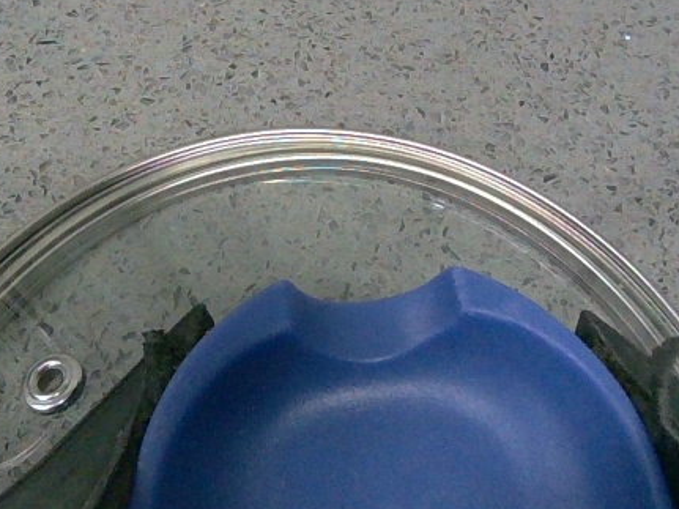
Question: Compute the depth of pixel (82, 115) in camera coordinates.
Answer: ~0.150 metres

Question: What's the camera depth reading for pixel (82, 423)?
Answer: ~0.075 metres

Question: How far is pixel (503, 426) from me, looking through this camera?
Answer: ~0.078 metres

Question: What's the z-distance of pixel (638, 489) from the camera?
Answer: ~0.072 metres

